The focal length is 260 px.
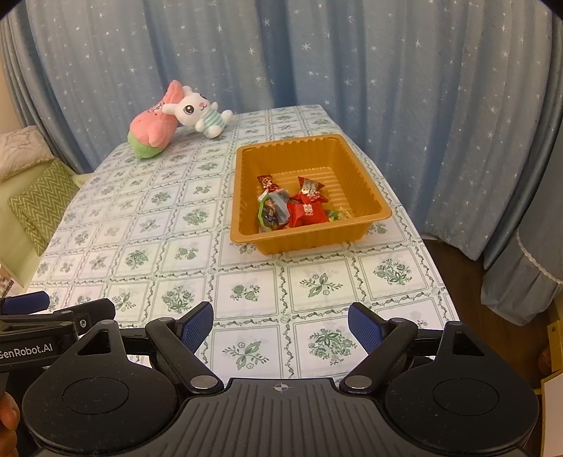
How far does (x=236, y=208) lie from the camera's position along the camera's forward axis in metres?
0.374

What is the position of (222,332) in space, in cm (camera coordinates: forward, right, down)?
(31.1, -7.3, 11.1)

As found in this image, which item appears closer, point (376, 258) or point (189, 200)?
point (376, 258)

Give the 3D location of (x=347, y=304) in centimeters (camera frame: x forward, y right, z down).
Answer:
(31.8, 8.4, 7.7)

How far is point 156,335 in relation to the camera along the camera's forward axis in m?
0.079

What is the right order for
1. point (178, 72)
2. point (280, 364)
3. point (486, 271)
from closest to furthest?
point (280, 364), point (178, 72), point (486, 271)

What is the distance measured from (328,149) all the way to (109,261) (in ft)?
1.597

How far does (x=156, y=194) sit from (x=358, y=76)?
2.566ft

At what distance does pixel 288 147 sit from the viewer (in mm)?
508

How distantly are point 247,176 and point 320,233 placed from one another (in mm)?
194

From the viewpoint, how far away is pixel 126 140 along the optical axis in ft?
3.574

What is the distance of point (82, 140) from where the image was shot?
1.120 meters

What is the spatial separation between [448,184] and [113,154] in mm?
1437

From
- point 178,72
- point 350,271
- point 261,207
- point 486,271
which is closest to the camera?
point 350,271

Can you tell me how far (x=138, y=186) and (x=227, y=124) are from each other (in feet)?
1.188

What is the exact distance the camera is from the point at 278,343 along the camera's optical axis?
29.4 centimetres

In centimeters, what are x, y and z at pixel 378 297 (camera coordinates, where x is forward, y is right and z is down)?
(31.8, 12.5, 6.9)

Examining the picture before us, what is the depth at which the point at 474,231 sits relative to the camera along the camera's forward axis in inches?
42.65

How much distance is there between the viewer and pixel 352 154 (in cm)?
44.6

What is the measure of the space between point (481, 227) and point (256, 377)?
1.302 m

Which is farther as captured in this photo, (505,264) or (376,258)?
(505,264)

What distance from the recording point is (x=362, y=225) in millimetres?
348

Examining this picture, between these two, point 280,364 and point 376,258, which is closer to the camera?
point 280,364
